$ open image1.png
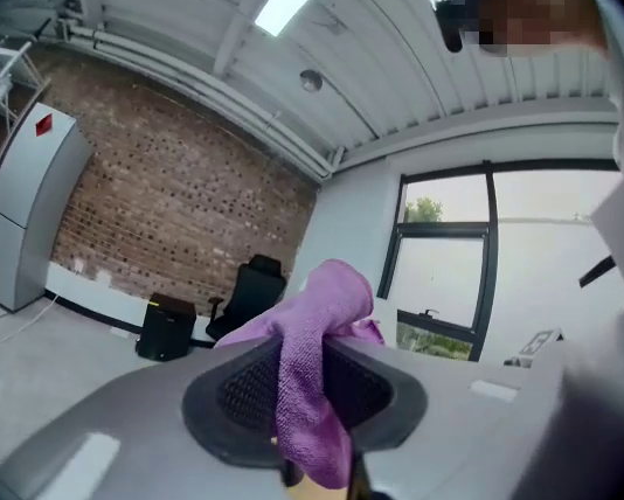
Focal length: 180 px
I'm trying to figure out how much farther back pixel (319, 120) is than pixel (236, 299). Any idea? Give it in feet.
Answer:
In this image, pixel (319, 120) is behind pixel (236, 299) by roughly 0.9 ft.
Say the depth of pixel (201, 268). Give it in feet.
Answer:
From where the picture was taken, pixel (201, 268) is about 5.3 ft away.
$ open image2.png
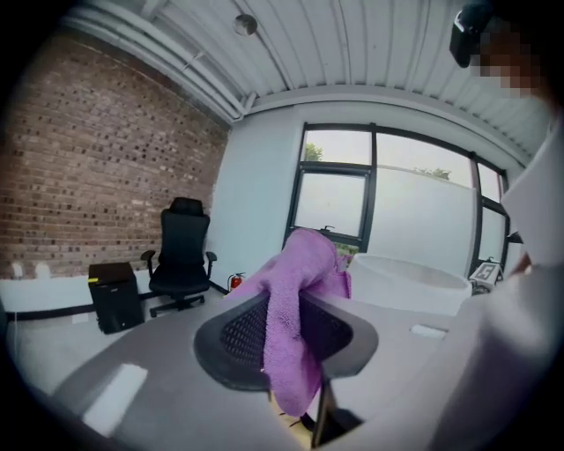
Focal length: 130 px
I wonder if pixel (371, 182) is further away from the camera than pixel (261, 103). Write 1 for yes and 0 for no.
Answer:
0
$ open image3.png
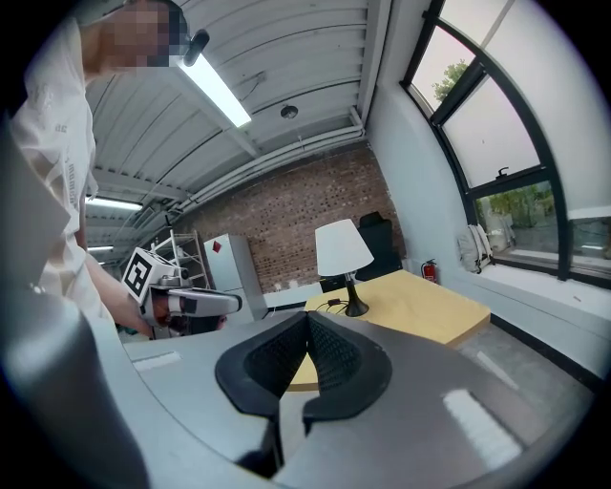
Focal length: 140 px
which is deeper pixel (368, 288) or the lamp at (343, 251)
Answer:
Between pixel (368, 288) and the lamp at (343, 251), the one lying at greater depth is pixel (368, 288).
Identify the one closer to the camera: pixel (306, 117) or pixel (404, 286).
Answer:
Looking at pixel (306, 117) and pixel (404, 286), the camera sits closer to pixel (404, 286).
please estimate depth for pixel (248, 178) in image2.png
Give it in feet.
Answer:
Pixel (248, 178) in image2.png has a depth from the camera of 5.4 ft.
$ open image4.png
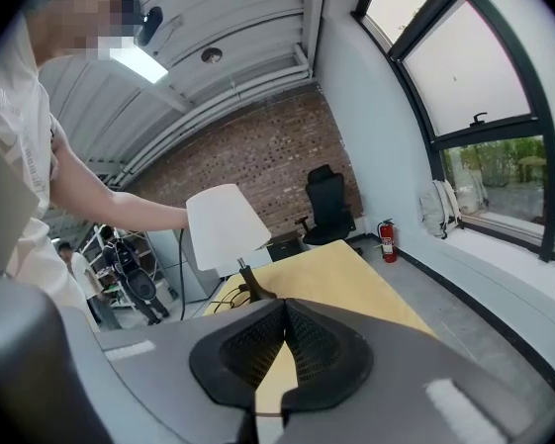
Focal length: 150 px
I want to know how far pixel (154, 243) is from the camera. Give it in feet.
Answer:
Looking through the camera, pixel (154, 243) is about 6.1 ft away.
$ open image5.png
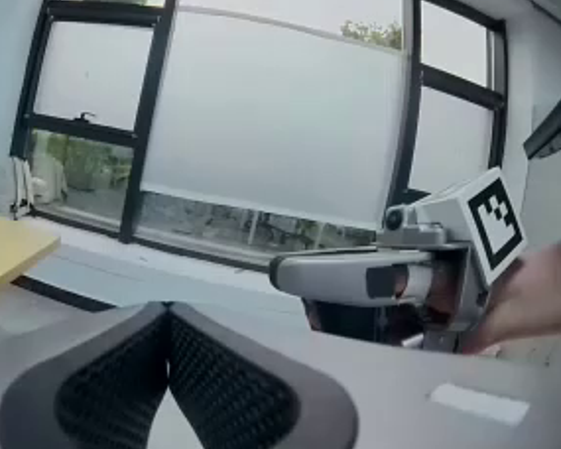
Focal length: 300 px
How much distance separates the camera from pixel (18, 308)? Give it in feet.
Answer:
Relative to the camera, pixel (18, 308) sits at a depth of 4.0 ft.
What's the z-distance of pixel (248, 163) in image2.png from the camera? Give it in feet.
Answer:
Pixel (248, 163) in image2.png appears at a camera distance of 5.4 ft.
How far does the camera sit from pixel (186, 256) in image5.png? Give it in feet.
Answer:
From the lens, pixel (186, 256) in image5.png is about 6.0 ft away.
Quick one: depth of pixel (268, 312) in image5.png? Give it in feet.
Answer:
The depth of pixel (268, 312) in image5.png is 5.7 ft.
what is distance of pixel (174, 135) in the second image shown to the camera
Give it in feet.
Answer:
The range from the camera to pixel (174, 135) in the second image shown is 3.6 ft.
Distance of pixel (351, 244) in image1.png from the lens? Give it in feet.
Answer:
The depth of pixel (351, 244) in image1.png is 6.0 ft.
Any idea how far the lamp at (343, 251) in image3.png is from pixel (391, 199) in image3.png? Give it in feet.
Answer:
Measured in 3D, the distance from the lamp at (343, 251) in image3.png to pixel (391, 199) in image3.png is 7.3 ft.
